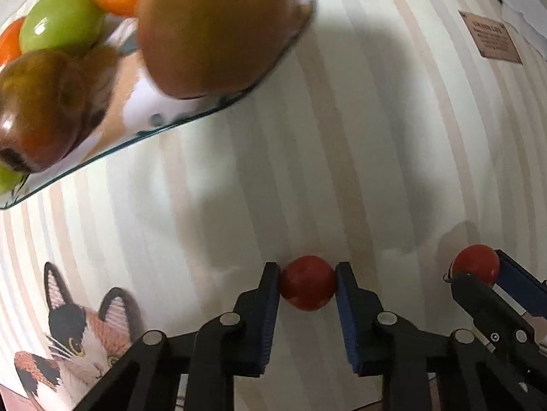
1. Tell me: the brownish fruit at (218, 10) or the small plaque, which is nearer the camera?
brownish fruit
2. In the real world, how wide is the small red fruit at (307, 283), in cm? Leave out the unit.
2.5
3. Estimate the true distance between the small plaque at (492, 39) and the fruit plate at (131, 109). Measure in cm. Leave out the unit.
28.5
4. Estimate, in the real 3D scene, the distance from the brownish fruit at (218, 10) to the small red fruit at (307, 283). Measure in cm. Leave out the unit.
10.9
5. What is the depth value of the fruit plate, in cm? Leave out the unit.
10.8
